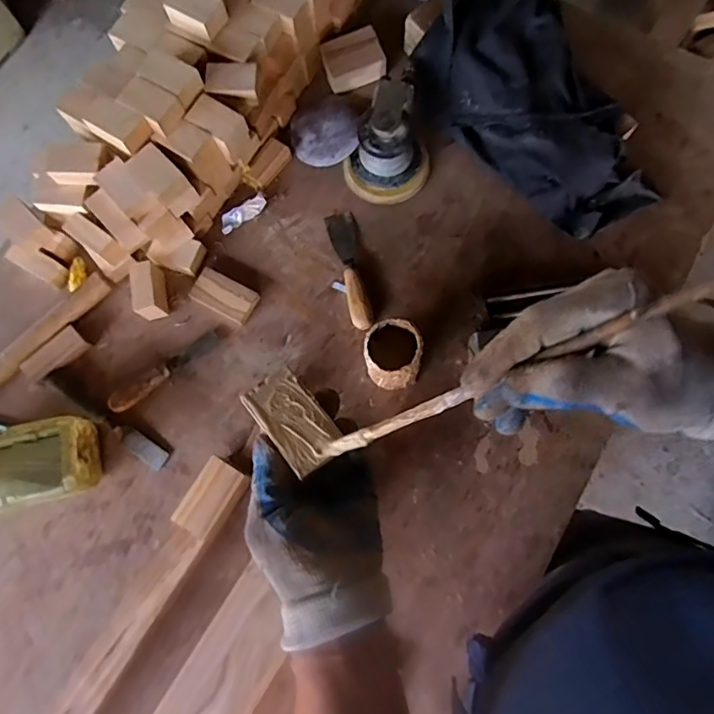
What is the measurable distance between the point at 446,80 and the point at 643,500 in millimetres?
1107

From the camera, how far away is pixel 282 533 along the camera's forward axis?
0.359 meters

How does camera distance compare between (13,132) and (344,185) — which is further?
(13,132)

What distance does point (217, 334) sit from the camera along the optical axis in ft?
2.223

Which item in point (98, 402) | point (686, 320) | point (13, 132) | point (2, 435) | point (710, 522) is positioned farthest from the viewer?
point (13, 132)

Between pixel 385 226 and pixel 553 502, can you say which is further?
pixel 385 226

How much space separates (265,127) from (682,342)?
604 millimetres

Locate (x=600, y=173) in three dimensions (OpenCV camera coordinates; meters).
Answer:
(0.302, -0.228, 0.648)

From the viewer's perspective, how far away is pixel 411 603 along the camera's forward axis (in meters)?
0.600

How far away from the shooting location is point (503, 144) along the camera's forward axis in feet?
2.255

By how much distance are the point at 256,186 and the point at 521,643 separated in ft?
2.013

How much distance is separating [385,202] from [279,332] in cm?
22.6

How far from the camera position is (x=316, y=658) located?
340 millimetres

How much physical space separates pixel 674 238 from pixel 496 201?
0.747 feet

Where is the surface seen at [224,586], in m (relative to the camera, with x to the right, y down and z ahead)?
(-0.151, 0.261, 0.595)

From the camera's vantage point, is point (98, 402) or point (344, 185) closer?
point (98, 402)

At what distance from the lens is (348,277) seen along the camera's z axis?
0.677 metres

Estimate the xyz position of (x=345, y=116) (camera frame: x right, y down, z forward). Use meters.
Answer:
(-0.015, -0.325, 0.706)

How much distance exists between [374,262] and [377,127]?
163 millimetres

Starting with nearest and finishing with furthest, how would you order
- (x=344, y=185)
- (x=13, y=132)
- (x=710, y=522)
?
(x=344, y=185) < (x=710, y=522) < (x=13, y=132)

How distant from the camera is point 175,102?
610mm

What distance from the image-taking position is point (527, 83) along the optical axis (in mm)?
660

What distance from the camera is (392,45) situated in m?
0.783
